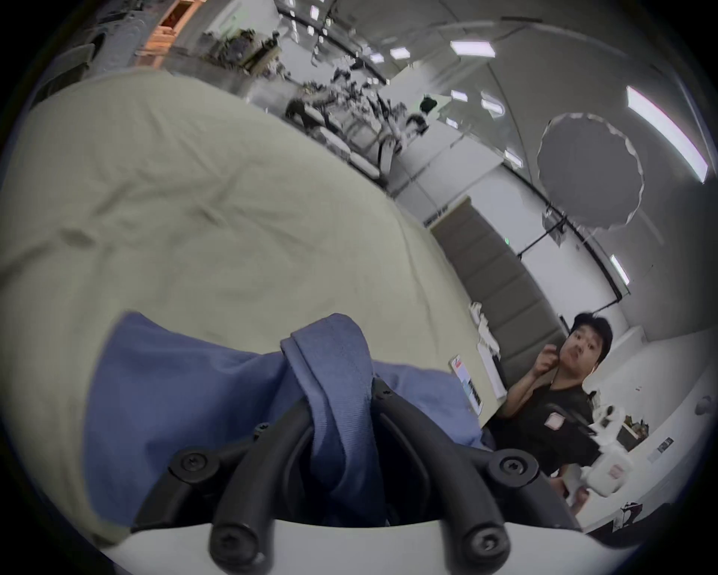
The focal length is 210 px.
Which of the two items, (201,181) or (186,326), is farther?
(201,181)

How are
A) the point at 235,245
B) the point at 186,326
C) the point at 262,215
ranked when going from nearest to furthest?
the point at 186,326 → the point at 235,245 → the point at 262,215

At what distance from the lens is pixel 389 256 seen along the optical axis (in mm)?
531

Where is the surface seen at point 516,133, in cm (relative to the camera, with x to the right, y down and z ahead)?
(596.1, -586.6, 511.3)

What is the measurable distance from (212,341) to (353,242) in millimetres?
335

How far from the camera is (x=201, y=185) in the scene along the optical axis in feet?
0.69

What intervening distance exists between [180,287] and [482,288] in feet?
3.80

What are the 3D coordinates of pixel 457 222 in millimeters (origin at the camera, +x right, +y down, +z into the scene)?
(617, -411, 1206)

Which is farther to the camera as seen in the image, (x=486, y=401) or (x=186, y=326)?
(x=486, y=401)

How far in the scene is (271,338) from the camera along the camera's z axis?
18.2 centimetres

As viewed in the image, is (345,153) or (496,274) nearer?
(496,274)

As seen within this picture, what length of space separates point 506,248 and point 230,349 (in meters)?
1.21

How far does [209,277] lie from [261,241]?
0.305ft

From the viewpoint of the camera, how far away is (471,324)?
0.78 m

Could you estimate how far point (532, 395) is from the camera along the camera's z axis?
1.927ft

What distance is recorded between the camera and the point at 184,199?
0.18m

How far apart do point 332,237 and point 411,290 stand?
0.23m

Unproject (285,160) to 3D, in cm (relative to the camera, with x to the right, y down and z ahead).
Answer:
(-18.2, -31.4, 44.2)

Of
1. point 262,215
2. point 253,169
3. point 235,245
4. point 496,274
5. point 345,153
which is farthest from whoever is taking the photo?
point 345,153

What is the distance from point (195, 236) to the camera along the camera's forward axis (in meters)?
0.17

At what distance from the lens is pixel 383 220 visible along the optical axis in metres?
0.71

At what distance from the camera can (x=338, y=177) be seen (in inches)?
25.79

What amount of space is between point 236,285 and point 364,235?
359 millimetres
